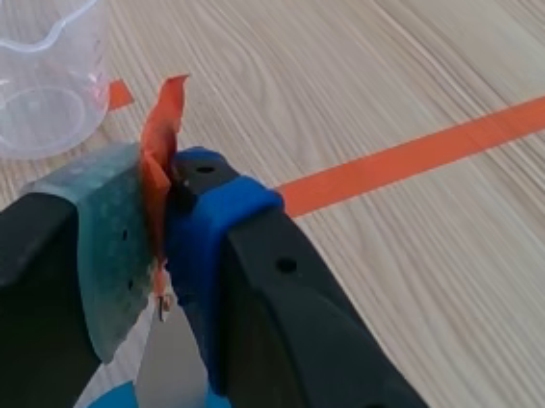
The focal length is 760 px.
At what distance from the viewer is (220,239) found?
3.92 inches

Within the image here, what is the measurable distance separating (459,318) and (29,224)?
254mm

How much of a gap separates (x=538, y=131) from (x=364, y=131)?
89 mm

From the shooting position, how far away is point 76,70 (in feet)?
1.05

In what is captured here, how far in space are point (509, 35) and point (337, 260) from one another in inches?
7.55

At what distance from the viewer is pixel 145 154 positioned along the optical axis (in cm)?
12.2

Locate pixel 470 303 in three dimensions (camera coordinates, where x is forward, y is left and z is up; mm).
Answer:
(325, -83, -41)

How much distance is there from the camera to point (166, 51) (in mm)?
419

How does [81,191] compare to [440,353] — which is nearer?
[81,191]

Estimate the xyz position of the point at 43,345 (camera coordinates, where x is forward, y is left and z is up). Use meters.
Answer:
(0.094, 0.029, -0.018)

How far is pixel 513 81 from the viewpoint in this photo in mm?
413

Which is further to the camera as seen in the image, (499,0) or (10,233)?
(499,0)

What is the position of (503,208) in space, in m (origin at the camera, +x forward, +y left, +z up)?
(0.358, -0.107, -0.002)

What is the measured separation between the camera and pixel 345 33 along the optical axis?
0.43 m

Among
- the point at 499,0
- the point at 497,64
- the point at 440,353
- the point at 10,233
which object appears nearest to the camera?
the point at 10,233

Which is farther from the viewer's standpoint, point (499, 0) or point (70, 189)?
point (499, 0)

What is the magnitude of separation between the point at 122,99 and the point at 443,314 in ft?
0.64

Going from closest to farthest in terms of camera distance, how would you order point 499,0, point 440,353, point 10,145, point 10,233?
point 10,233 < point 440,353 < point 10,145 < point 499,0

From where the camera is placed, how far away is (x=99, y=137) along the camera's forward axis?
0.38m

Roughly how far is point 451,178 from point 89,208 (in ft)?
0.94

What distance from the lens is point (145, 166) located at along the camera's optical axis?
0.394 feet

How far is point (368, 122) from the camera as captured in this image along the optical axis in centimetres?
39.0

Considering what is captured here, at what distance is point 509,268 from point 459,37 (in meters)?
0.16
